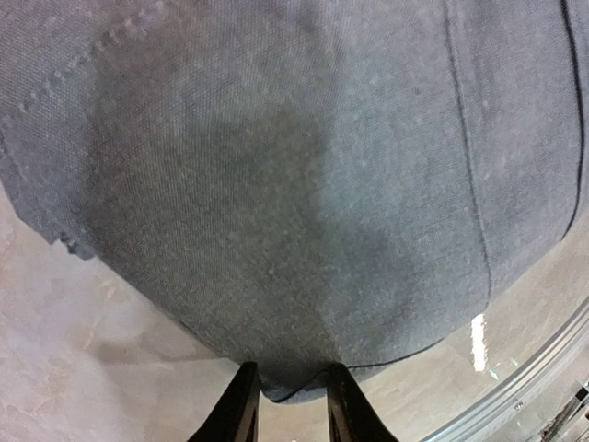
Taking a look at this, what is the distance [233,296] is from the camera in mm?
92

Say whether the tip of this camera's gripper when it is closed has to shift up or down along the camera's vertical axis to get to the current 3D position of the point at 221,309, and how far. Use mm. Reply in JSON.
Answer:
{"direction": "up", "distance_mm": 24}

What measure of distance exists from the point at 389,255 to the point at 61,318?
11.4cm

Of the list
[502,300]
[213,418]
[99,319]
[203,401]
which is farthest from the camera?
[502,300]

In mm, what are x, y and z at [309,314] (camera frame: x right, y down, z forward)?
(6, 33, 100)

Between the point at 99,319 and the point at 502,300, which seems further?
the point at 502,300

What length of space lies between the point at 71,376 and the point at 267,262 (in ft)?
0.302

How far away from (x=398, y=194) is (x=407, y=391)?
0.113 metres

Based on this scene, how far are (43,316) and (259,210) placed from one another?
0.272 feet

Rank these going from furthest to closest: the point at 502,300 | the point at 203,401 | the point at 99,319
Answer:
1. the point at 502,300
2. the point at 203,401
3. the point at 99,319

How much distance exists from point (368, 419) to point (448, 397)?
0.484 feet

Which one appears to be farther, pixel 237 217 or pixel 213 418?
pixel 237 217

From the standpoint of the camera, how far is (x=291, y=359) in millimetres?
104

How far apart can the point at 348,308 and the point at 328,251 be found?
0.076ft

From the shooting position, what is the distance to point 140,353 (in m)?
0.092

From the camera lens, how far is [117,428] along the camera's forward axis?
106 mm

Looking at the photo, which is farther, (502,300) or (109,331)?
(502,300)

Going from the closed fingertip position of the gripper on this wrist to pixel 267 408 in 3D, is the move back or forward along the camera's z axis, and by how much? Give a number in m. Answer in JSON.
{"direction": "forward", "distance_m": 0.026}

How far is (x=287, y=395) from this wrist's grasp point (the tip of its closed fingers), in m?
0.026

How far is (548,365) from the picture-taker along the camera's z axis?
0.703 feet

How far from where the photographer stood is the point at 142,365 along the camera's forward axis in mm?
95

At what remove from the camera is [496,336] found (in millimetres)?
148

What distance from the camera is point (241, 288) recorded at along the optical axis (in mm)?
92

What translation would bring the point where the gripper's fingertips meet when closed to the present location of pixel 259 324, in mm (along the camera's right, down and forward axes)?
(-11, -18, 4)

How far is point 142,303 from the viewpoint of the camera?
86 mm

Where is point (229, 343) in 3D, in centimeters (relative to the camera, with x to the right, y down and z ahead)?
(-2.1, 4.2, 9.6)

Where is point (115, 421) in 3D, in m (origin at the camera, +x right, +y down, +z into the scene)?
(-0.079, 0.091, 0.103)
